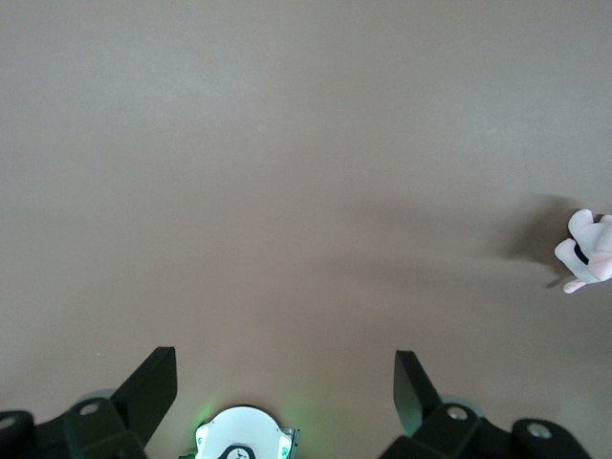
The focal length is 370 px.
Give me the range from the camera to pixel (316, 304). Roughly 64 cm
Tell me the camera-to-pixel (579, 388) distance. Roughly 69 cm
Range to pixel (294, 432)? Roughly 70 cm
